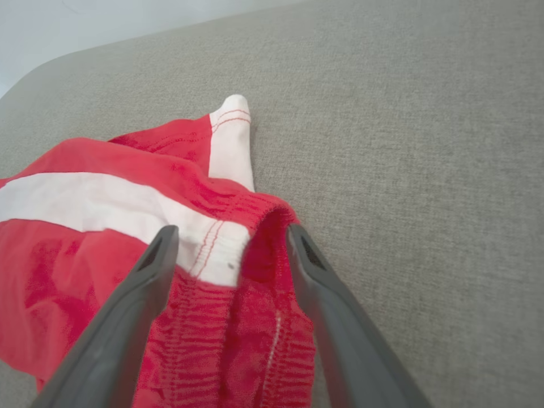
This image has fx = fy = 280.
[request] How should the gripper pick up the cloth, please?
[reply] Pinch a raised fold gently
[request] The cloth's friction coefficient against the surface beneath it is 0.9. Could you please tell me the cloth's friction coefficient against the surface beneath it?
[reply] 0.9
[request] depth of point x=489, y=353
Report lengths in cm.
[reply] 9.7 centimetres
[request] Of point x=384, y=285 and point x=307, y=74, which is a longer way from the camera?
[reply] point x=307, y=74
[request] which one is more distant the garment near x=105, y=226 or point x=76, y=177
[reply] point x=76, y=177
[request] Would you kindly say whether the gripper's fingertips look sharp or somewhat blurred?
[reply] Somewhat blurred
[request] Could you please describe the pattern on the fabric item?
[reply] Red with white stripes
